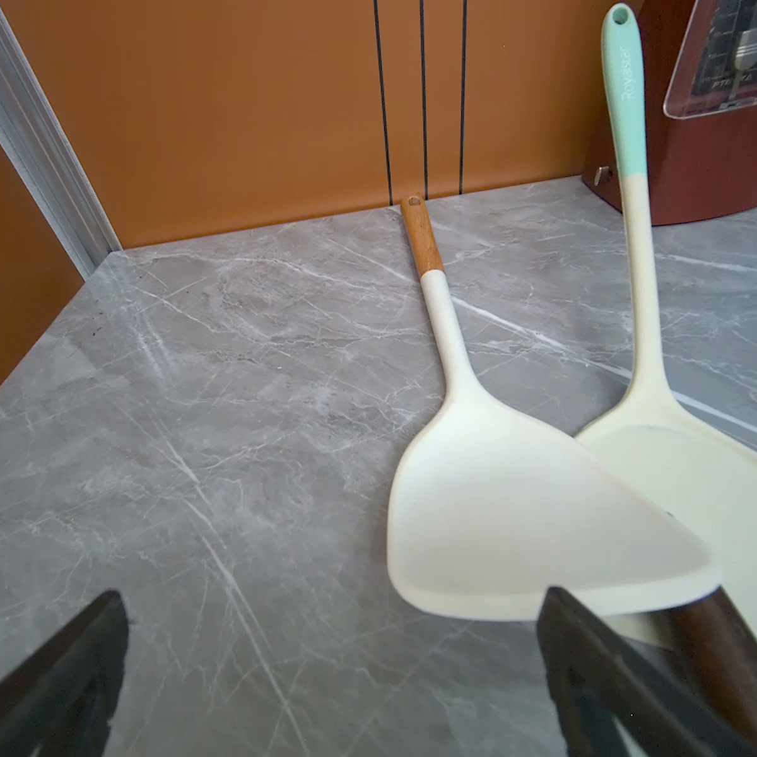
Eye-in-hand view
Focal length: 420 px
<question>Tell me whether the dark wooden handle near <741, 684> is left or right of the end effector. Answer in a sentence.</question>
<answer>Aligning the TCP with the dark wooden handle near <741, 684> requires a shift to the right.</answer>
